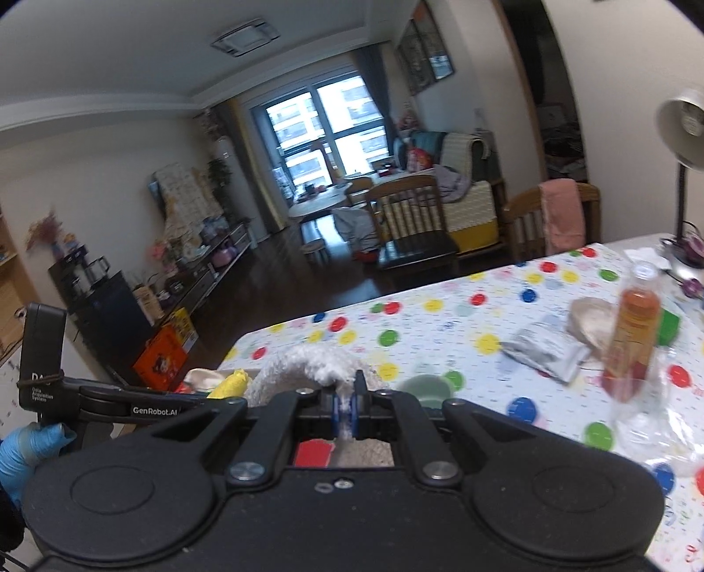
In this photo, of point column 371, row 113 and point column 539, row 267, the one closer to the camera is point column 539, row 267.
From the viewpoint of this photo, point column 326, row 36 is 3.10 m away.
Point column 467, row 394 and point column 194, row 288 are 3.01 m apart.
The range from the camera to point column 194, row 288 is 2.95 m.
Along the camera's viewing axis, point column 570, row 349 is 0.39 m out.
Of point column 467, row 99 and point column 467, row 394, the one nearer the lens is point column 467, row 394.
